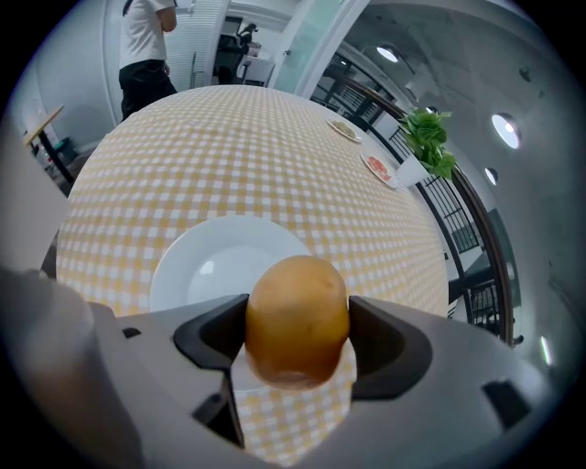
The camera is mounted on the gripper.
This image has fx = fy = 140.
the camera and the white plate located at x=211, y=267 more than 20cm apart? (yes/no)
no
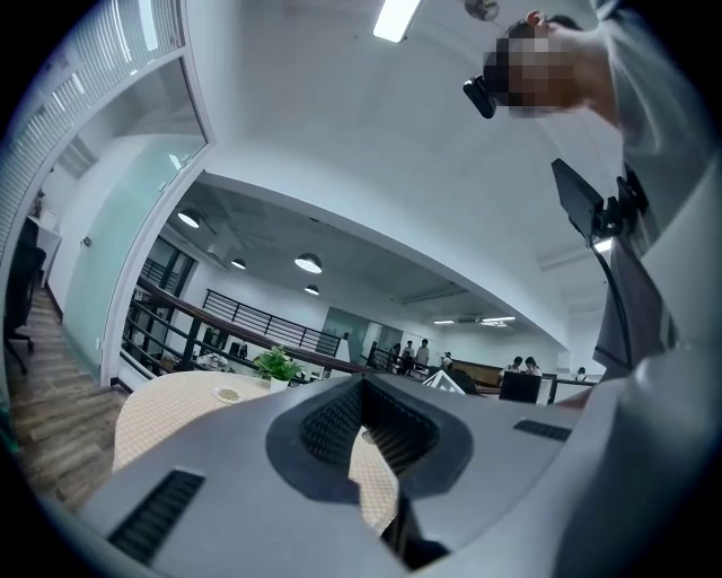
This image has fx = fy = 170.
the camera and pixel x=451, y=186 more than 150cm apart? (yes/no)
yes
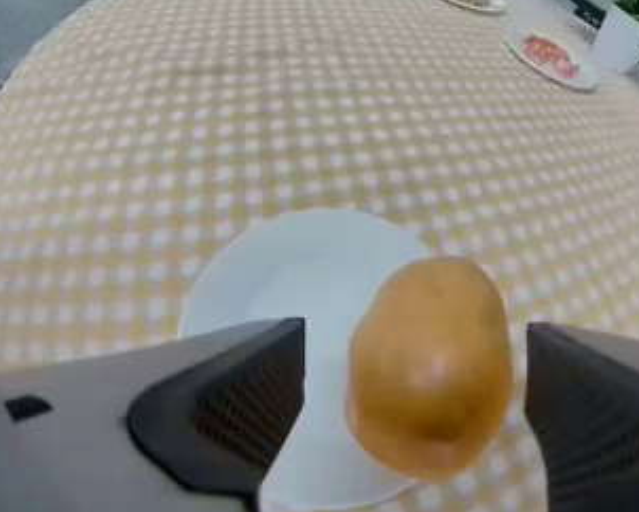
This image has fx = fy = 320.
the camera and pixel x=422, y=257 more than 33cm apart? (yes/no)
no
